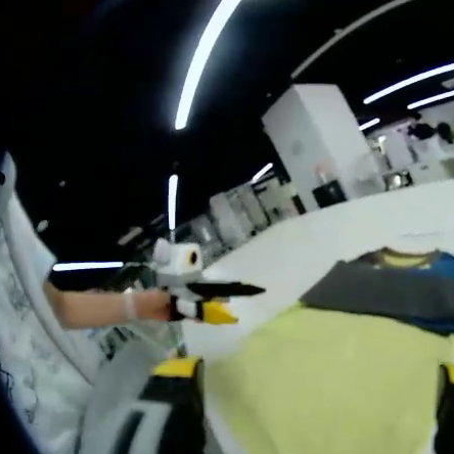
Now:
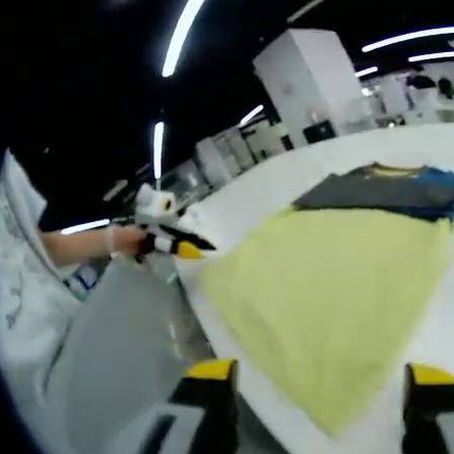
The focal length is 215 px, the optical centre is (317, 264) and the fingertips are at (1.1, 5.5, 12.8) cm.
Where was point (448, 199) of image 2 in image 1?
out of view
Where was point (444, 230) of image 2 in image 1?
out of view
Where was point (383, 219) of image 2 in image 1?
[394, 331]
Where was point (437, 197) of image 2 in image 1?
[450, 303]
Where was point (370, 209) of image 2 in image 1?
[381, 316]
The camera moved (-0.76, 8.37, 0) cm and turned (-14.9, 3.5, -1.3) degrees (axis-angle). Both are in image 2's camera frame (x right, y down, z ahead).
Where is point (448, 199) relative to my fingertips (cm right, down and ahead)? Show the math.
Match in image 1: out of view, so can't triangulate
Depth ≈ 24.2 cm
Right of the camera ≈ 17.7 cm
Down from the camera ≈ -8.7 cm
From the fingertips = (right, down, depth) - fingertips = (17.7, -8.7, 24.2) - (1.1, 5.5, 12.8) = (16.6, -14.2, 11.4) cm
Would the fingertips close on that exact spot? no
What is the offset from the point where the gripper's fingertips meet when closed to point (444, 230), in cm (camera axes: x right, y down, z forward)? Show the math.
Match in image 1: out of view, so can't triangulate
Depth ≈ 21.1 cm
Right of the camera ≈ 14.3 cm
Down from the camera ≈ -3.8 cm
From the fingertips = (right, down, depth) - fingertips = (14.3, -3.8, 21.1) - (1.1, 5.5, 12.8) = (13.2, -9.3, 8.3) cm
Would the fingertips close on that exact spot? no
